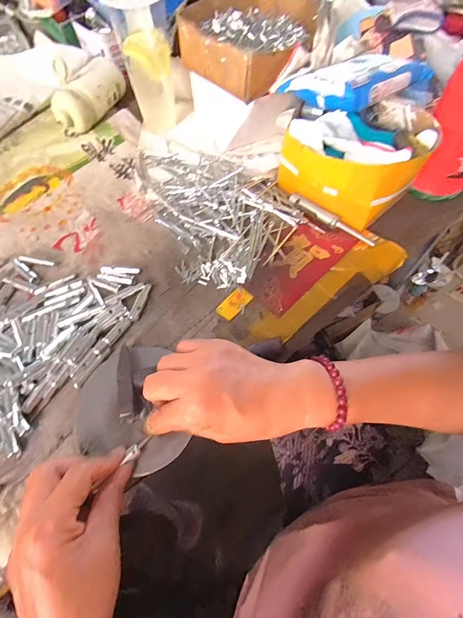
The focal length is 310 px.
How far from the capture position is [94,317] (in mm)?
373

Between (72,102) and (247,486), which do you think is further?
(247,486)

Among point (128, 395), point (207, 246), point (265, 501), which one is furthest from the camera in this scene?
point (265, 501)

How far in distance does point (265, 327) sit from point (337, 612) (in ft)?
0.837

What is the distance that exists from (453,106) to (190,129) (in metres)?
0.400

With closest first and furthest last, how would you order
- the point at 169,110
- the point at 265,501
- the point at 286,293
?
1. the point at 286,293
2. the point at 169,110
3. the point at 265,501

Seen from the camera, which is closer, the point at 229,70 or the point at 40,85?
the point at 229,70

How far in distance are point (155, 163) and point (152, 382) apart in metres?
0.392

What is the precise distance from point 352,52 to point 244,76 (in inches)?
6.15

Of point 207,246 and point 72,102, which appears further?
point 72,102

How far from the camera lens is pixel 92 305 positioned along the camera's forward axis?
381 millimetres

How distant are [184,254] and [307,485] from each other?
373 millimetres

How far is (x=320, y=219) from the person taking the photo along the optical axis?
43.2cm

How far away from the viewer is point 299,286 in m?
0.389

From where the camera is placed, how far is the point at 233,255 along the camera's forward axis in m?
0.416

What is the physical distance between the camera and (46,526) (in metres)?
0.217

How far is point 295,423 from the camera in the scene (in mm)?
255

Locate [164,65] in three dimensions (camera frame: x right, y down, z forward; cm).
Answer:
(-10.7, -38.7, 49.5)

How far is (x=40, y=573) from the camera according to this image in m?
0.205

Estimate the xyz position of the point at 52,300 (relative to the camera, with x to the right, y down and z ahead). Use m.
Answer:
(-0.225, -0.011, 0.390)

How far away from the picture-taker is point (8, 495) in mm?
291

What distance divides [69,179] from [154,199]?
0.513ft

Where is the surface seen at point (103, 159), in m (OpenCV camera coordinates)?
(-0.218, -0.255, 0.530)
